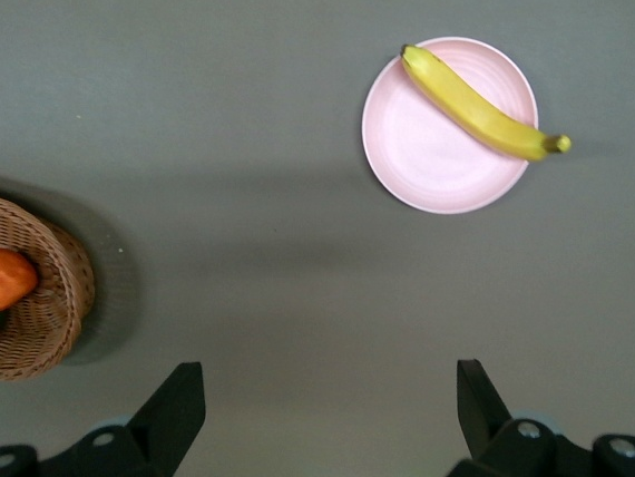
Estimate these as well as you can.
The side of the gripper that the pink plate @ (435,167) is on is the right.
In the wrist camera view, aligning the jaws with the banana takes a move of 124 mm right and 144 mm up.
The TCP, moving up or down in the tool frame to center on the pink plate, needs to go 70 mm up.
The axial distance from the jaws to the pink plate is 361 mm.
Measured along the approach axis, the fingertips are short of the banana by 327 mm.
